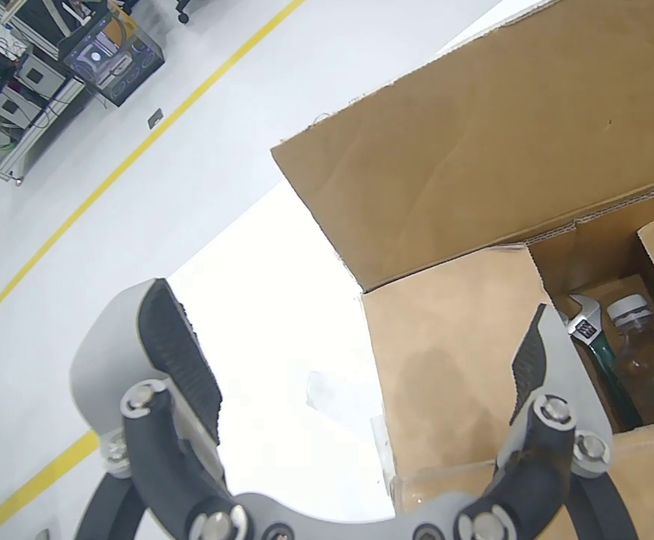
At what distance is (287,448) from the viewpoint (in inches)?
17.15

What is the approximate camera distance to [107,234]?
2.064m

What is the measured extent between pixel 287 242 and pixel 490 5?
1.435 meters

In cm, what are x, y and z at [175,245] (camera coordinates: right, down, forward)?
(-71.1, -11.4, 173.5)

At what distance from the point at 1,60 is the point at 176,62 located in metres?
1.644

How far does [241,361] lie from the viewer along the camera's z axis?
517mm

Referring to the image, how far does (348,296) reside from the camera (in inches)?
18.37

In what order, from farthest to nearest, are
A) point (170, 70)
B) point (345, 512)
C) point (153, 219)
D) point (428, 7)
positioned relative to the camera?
point (170, 70) → point (153, 219) → point (428, 7) → point (345, 512)

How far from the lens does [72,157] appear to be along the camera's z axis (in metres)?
2.673

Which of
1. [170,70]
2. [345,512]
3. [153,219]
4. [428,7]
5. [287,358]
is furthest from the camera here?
[170,70]

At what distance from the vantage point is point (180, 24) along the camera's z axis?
2.602 metres

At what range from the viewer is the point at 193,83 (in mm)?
2192

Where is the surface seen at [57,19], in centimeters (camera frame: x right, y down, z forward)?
(-172.3, -160.2, 234.3)

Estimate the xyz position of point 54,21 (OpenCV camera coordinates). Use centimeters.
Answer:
(-179.0, -162.7, 240.1)

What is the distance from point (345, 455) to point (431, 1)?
71.06 inches

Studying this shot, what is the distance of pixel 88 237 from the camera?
2.153m

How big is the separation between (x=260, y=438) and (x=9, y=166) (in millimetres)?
3606

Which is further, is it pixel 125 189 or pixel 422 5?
pixel 125 189

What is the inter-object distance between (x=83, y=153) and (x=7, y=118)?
0.748 meters

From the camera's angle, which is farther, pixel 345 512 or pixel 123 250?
pixel 123 250

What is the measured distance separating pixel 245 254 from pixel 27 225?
2910mm

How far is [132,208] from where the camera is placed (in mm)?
2031

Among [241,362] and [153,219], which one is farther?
[153,219]
